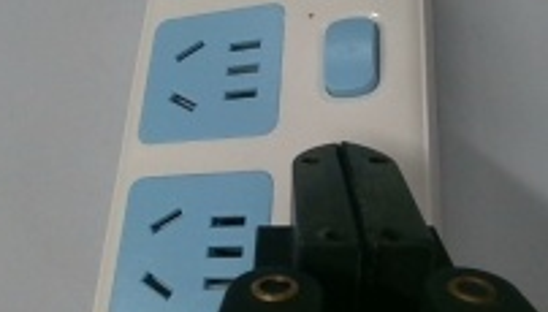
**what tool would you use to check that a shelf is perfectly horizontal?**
a spirit level

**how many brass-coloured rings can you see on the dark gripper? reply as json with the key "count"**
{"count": 2}

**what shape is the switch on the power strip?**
a rounded rectangle

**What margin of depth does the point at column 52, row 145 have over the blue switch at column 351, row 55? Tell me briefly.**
0.059 meters, approximately.

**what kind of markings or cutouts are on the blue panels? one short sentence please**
they have dark narrow slots, some level and some slanted.

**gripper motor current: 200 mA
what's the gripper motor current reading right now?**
200 mA

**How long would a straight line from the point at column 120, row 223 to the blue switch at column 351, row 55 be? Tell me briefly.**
It's about 0.062 meters.

